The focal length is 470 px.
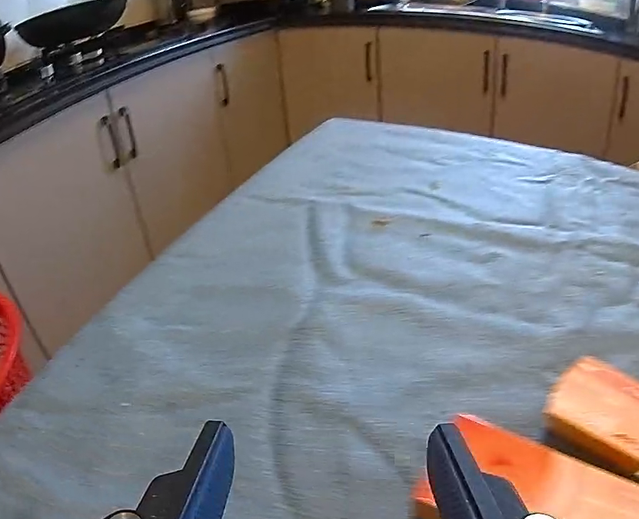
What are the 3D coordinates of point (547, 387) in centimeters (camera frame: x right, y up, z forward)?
(12.4, -6.7, 22.7)

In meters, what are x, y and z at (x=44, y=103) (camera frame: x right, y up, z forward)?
(-0.537, 0.320, 0.777)

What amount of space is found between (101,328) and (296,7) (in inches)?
59.77

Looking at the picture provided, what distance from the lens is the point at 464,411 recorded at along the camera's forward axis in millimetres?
220

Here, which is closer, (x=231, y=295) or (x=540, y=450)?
(x=540, y=450)

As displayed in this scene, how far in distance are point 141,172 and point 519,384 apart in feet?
3.43

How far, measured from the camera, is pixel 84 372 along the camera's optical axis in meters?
0.26

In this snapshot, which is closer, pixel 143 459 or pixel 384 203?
pixel 143 459

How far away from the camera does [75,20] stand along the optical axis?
0.96 metres

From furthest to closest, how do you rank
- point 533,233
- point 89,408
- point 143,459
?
point 533,233 > point 89,408 > point 143,459

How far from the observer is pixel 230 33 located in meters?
1.26

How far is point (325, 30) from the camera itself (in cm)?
140.9

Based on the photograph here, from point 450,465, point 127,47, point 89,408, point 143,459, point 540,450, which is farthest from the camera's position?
point 127,47

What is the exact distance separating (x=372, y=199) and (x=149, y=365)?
237 mm

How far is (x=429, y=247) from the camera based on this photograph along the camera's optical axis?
0.34 m

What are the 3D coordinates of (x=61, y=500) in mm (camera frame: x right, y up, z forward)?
(-128, -114, 182)

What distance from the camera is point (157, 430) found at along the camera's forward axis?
219mm

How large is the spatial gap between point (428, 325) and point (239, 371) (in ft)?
0.37

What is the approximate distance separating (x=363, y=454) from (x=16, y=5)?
156.2 centimetres

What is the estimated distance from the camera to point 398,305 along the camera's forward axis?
0.951ft

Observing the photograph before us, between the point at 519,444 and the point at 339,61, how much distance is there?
146.9 cm

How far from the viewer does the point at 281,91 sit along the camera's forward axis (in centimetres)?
158.6
